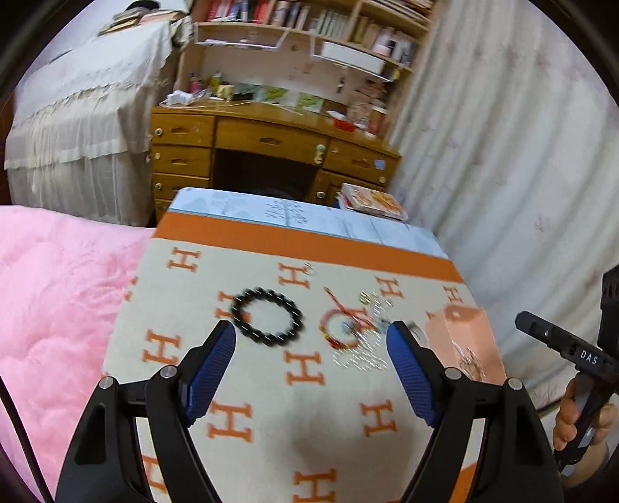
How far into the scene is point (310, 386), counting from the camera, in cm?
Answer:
25.4 centimetres
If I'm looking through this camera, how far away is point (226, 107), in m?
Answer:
0.881 metres
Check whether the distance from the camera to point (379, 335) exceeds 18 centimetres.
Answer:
yes
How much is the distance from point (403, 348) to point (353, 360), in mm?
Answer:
219 millimetres
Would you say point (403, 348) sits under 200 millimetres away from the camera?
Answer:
yes
